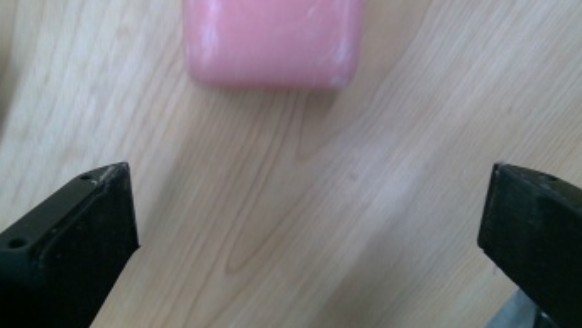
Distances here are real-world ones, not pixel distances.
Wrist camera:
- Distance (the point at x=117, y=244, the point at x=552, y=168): 17.0 cm
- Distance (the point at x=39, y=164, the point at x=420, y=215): 15.4 cm
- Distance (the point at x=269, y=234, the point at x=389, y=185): 5.4 cm
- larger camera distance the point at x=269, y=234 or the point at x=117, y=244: The point at x=269, y=234
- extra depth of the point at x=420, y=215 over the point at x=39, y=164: 2.7 cm
